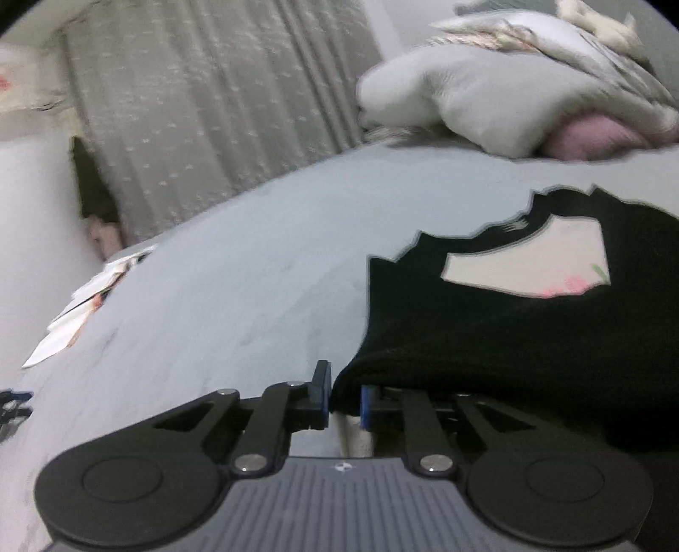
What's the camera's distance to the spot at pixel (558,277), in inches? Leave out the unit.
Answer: 7.9
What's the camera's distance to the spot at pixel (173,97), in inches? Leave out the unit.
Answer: 66.1
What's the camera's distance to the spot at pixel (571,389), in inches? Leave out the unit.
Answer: 3.8
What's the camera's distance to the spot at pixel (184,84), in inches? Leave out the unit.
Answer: 65.2
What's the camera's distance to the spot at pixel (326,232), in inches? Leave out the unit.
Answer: 18.0
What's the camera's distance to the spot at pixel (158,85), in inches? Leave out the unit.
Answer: 63.2
